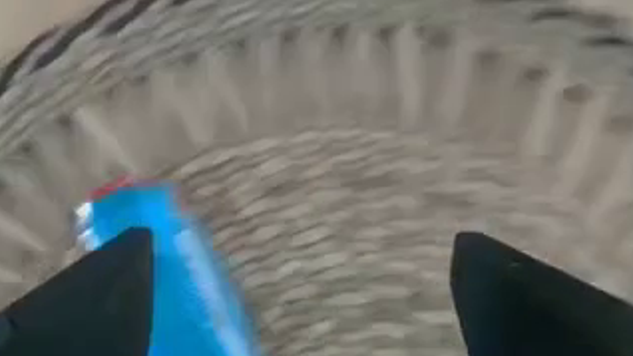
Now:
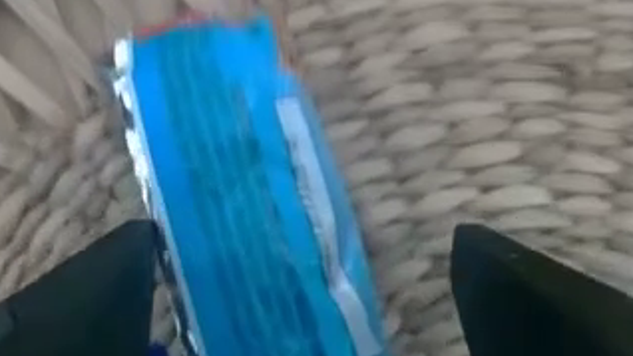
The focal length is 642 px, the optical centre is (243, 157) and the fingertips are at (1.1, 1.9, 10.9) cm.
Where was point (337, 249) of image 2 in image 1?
[224, 310]
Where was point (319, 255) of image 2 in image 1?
[207, 320]
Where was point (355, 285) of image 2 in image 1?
[237, 327]
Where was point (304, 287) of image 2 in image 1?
[204, 336]
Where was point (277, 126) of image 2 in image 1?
[176, 249]
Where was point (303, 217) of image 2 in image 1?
[197, 299]
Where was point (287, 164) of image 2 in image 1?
[185, 269]
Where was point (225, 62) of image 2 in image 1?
[144, 213]
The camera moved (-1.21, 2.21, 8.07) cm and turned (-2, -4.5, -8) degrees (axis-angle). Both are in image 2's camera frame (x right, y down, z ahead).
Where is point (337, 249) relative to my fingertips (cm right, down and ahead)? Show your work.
Same point in image 1: (224, 310)
Lens distortion: small
Without the rotation = (224, 310) rotated by (2, 4.5, 8) degrees = (255, 286)
Disparity in x = 255 − 337 = -82 px
Pixels from centre = 255 − 243 = 12 px
Depth = (focal length × move right − pixels from centre × move ahead) ÷ disparity = (642 × (-1.21) − 12 × 8.07) ÷ (-82) = (-776.82 − 96.84) ÷ (-82) = -873.66 ÷ (-82) = 10.7 cm
Right of the camera = (x − centre x) × depth ÷ focal length = (337 − 243) × 10.7 ÷ 642 = 1.6 cm
Down from the camera = (y − centre y) × depth ÷ focal length = (249 − 157) × 10.7 ÷ 642 = 1.5 cm
Offset = (right, down, depth) − fingertips = (1.6, 1.5, 10.7) − (1.1, 1.9, 10.9) = (0.5, -0.4, -0.2) cm
Between the fingers? yes
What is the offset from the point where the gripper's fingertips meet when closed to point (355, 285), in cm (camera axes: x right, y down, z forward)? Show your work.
Same point in image 1: (237, 327)
Lens distortion: small
Without the rotation = (237, 327) rotated by (2, 4.5, 8) degrees = (265, 304)
Disparity in x = 265 − 355 = -90 px
Pixels from centre = 265 − 243 = 22 px
Depth = (focal length × move right − pixels from centre × move ahead) ÷ disparity = (642 × (-1.21) − 22 × 8.07) ÷ (-90) = (-776.82 − 177.54) ÷ (-90) = -954.36 ÷ (-90) = 10.6 cm
Right of the camera = (x − centre x) × depth ÷ focal length = (355 − 243) × 10.6 ÷ 642 = 1.8 cm
Down from the camera = (y − centre y) × depth ÷ focal length = (285 − 157) × 10.6 ÷ 642 = 2.1 cm
Offset = (right, down, depth) − fingertips = (1.8, 2.1, 10.6) − (1.1, 1.9, 10.9) = (0.7, 0.2, -0.3) cm
Between the fingers? yes
